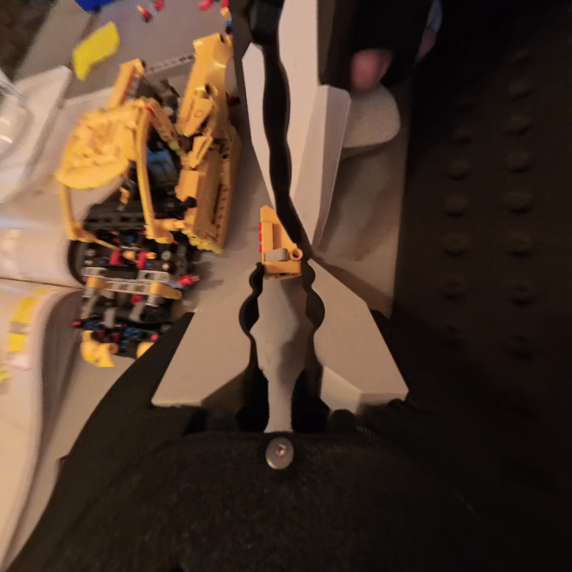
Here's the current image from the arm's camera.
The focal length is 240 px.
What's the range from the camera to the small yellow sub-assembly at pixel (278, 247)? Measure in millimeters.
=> 155
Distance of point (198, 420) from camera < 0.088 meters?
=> Yes.
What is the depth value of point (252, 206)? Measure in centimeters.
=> 18.8
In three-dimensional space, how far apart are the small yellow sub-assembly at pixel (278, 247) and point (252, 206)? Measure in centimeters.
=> 5.5
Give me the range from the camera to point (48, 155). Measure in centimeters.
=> 30.7
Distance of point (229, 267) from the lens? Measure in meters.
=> 0.180
